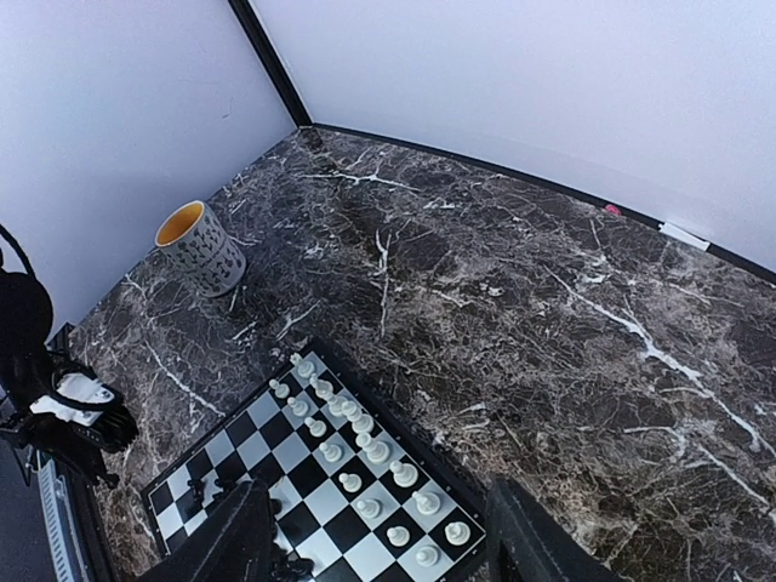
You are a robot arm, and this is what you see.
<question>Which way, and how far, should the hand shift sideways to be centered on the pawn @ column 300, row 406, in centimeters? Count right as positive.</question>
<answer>-7.6</answer>
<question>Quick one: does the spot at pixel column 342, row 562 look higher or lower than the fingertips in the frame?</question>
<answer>lower</answer>
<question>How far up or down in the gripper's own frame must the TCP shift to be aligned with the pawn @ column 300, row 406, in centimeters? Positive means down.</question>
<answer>18.3</answer>
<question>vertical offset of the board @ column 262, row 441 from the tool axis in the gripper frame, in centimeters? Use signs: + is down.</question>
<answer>21.0</answer>
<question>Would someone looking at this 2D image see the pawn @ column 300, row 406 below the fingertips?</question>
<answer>no</answer>
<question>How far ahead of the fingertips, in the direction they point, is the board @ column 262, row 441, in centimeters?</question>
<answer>21.8</answer>
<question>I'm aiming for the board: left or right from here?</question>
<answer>left</answer>
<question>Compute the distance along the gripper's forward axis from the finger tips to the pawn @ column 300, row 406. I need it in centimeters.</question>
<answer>24.3</answer>
